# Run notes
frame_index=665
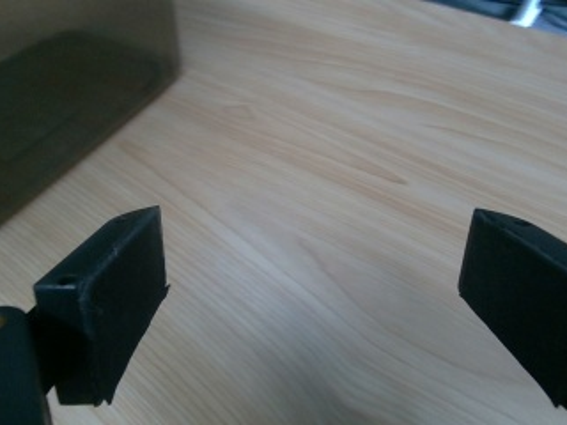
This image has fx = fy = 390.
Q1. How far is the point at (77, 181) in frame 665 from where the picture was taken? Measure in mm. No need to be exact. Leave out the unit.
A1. 192

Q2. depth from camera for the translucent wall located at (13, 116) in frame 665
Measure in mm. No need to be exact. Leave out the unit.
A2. 224

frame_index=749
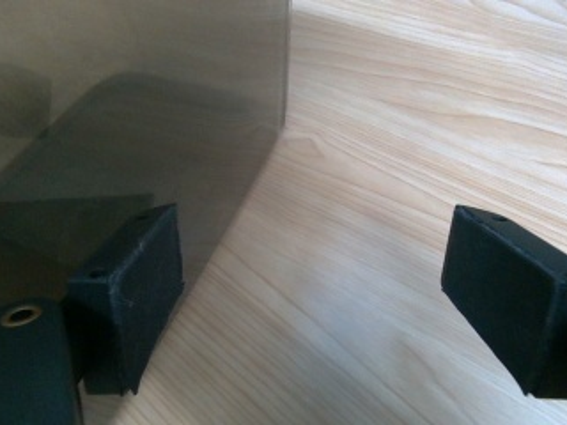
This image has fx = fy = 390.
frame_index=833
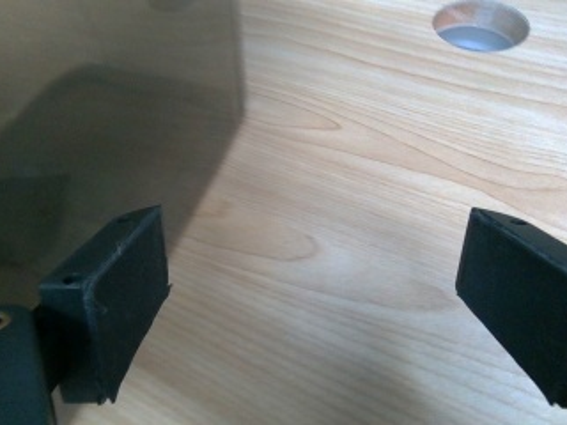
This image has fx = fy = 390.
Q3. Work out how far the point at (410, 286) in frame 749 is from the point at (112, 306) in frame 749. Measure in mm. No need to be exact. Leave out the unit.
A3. 109

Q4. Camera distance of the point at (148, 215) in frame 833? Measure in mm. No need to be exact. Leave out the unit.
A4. 90

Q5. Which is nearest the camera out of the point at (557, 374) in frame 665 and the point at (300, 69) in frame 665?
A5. point at (557, 374) in frame 665

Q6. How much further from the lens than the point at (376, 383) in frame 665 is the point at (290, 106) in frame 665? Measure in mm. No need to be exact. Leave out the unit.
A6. 92

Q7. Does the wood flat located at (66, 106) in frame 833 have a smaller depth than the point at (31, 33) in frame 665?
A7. yes

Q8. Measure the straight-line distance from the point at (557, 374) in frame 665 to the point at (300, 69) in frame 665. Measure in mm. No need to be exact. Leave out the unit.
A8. 220

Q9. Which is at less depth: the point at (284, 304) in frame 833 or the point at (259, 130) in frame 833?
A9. point at (284, 304) in frame 833

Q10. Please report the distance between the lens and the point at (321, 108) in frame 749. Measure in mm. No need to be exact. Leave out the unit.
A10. 200

